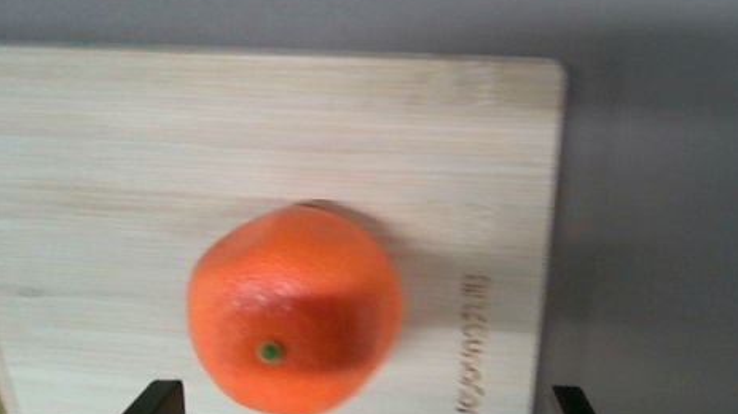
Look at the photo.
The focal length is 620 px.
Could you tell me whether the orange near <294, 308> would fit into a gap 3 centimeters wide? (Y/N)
N

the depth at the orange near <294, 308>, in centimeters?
20.1 centimeters

